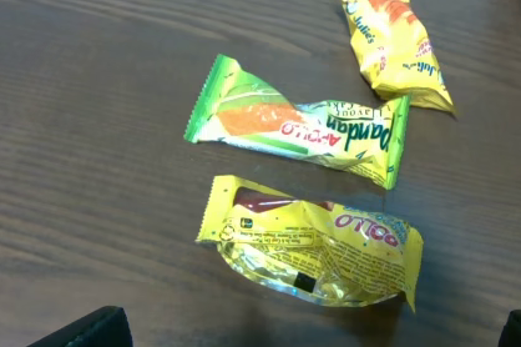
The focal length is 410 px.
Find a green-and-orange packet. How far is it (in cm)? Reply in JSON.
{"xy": [340, 135], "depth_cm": 22.3}
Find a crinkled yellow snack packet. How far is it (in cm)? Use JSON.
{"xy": [332, 254], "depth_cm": 18.4}
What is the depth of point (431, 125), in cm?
26.5
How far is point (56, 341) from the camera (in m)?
0.07
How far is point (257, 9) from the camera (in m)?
0.31
